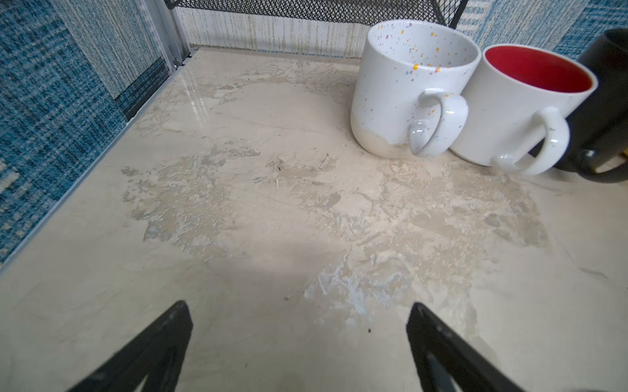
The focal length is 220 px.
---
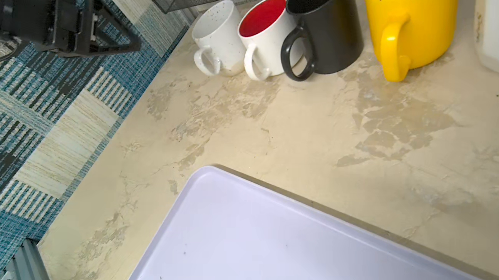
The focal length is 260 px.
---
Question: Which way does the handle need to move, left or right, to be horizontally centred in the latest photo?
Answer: left

